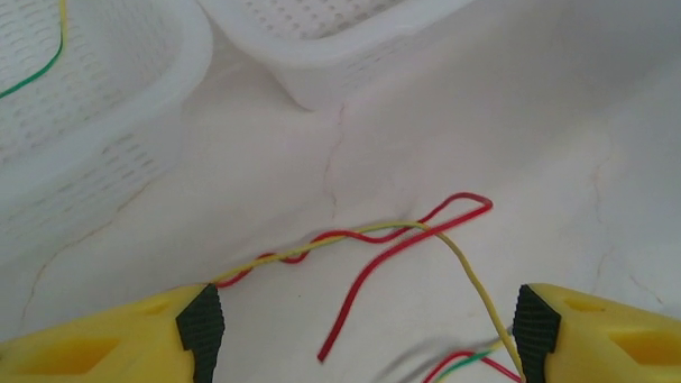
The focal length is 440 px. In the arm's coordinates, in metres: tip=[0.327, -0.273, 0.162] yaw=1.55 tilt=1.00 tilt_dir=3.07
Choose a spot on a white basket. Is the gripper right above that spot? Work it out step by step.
White basket: pixel (91, 130)
Going straight down, the gripper lands at: (347, 366)
Error right in the image ≈ -0.093 m
Error up in the image ≈ 0.065 m
Image right, in the arm's axes = (cos(yaw), sin(yaw)) = (cos(1.55), sin(1.55)) = (0.021, 1.000)
Image up, in the arm's axes = (-sin(yaw), cos(yaw)) = (-1.000, 0.021)
Move = error right · image right + error up · image up = -0.093 · (0.021, 1.000) + 0.065 · (-1.000, 0.021) = (-0.067, -0.092) m
Goal = tip + move = (0.327, -0.273) + (-0.067, -0.092) = (0.260, -0.365) m
Distance to move = √((-0.067)² + (-0.092)²) = 0.114 m
Lined up (within 0.02 m)? 0.114 ≥ 0.02, so no
